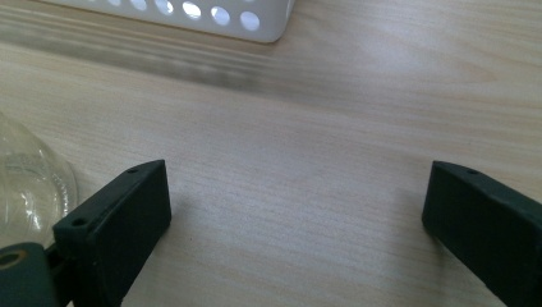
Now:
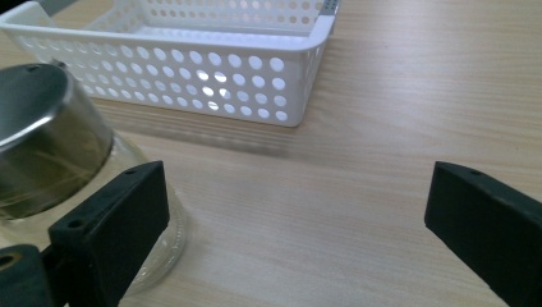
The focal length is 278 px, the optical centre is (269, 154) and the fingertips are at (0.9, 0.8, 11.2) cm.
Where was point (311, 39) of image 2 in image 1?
out of view
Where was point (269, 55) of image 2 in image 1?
out of view
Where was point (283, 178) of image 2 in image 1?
[248, 125]
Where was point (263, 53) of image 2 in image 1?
out of view
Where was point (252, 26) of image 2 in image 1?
out of view
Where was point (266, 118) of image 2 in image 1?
[227, 27]
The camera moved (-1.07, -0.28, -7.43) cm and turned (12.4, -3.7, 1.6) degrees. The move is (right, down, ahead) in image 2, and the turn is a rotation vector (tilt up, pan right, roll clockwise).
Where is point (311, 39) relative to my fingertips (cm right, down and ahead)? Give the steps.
Same point in image 1: out of view, so can't triangulate
Depth ≈ 16.2 cm
Right of the camera = (x - centre x) · depth / focal length = (311 - 269) · 16.2 / 278 = 2.4 cm
Down from the camera = (y - centre y) · depth / focal length = (39 - 154) · 16.2 / 278 = -6.7 cm
From the fingertips = (right, down, depth) - fingertips = (2.4, -6.7, 16.2) - (0.9, 0.8, 11.2) = (1.5, -7.5, 5.0) cm
Would the fingertips close on that exact spot? no
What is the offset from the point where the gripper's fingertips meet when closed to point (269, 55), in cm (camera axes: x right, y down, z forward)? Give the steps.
Same point in image 1: out of view, so can't triangulate
Depth ≈ 16.6 cm
Right of the camera = (x - centre x) · depth / focal length = (269 - 269) · 16.6 / 278 = 0.0 cm
Down from the camera = (y - centre y) · depth / focal length = (55 - 154) · 16.6 / 278 = -5.9 cm
From the fingertips = (right, down, depth) - fingertips = (0.0, -5.9, 16.6) - (0.9, 0.8, 11.2) = (-0.9, -6.7, 5.4) cm
Would the fingertips close on that exact spot? no
